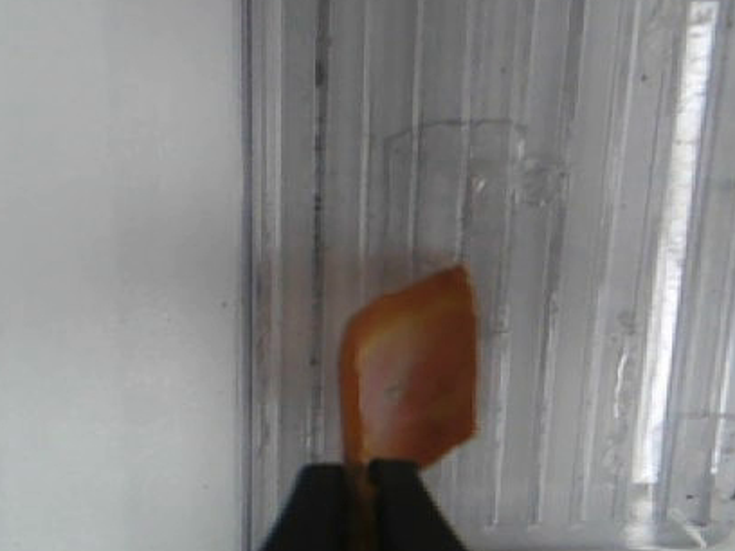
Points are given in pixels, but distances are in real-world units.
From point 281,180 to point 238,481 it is seven centimetres.
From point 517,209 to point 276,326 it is six centimetres.
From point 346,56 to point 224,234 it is five centimetres.
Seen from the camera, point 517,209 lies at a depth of twenty centimetres.
